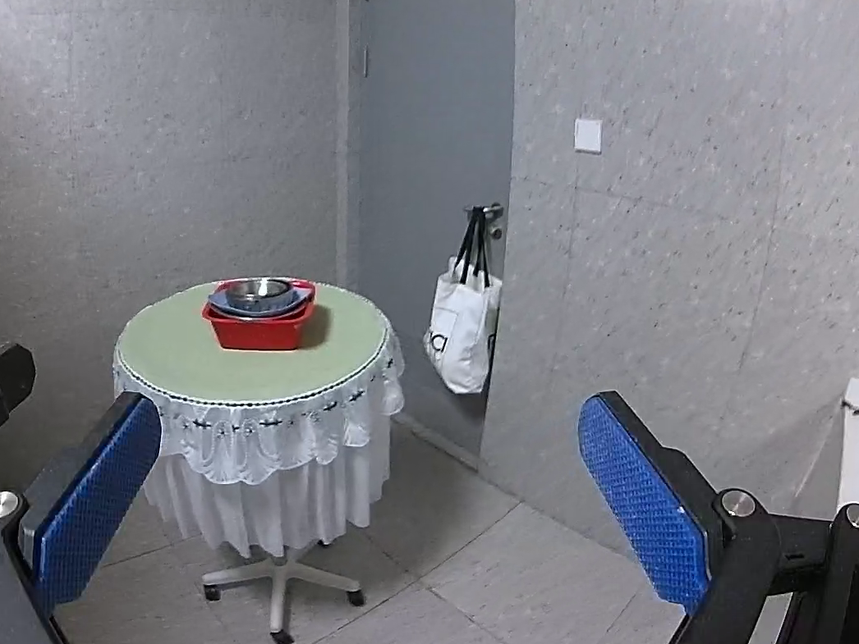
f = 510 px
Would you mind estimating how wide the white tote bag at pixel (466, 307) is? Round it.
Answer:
23cm
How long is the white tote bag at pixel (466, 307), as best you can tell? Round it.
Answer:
close to 64cm
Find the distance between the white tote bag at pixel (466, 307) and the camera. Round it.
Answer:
Roughly 169cm from the viewpoint.
